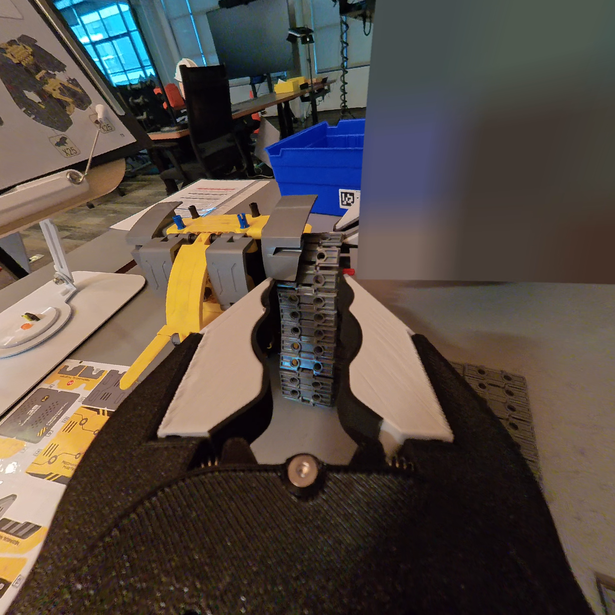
deeper object, the surface at (239, 358) vs the surface at (94, 412): the surface at (94, 412)
Euclidean distance the surface at (239, 358) to the surface at (94, 412): 216 millimeters
real distance the surface at (248, 122) to the surface at (427, 312): 2953 millimeters
